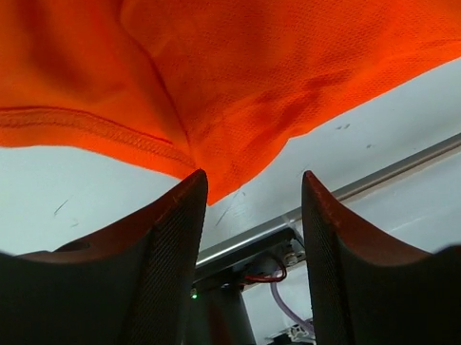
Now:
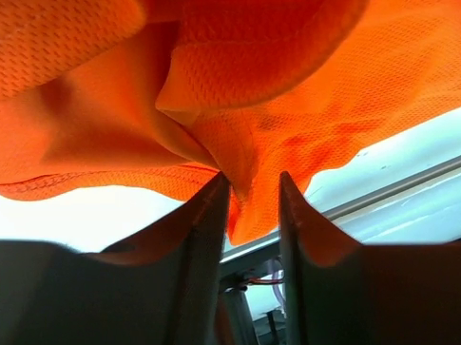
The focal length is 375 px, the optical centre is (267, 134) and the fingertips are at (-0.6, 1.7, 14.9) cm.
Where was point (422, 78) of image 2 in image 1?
[384, 31]
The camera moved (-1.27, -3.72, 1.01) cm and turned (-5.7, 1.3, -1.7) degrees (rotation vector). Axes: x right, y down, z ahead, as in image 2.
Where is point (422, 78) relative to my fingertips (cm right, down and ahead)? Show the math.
Match in image 1: (384, 31)
Lens distortion: small
Without the rotation = (384, 31) rotated by (5.7, -1.3, 1.7) degrees = (382, -6)
Shift in y = -6 - 78 = -84 px
Pixels from centre = -6 - 134 = -140 px
Depth = (focal length × move down - pixels from centre × move ahead) / shift = (375 × (-3.72) - (-140) × 1.01) / (-84) = (-1395 - (-141.4)) / (-84) = -1253.6 / (-84) = 14.9 cm
Right of the camera = (x - centre x) × depth / focal length = (422 - 267) × 14.9 / 375 = 6.2 cm
Down from the camera = (y - centre y) × depth / focal length = (78 - 134) × 14.9 / 375 = -2.2 cm
Offset = (right, down, depth) - fingertips = (6.2, -2.2, 14.9) - (-0.6, 1.7, 14.9) = (6.8, -3.9, 0.0) cm
Between the fingers? no
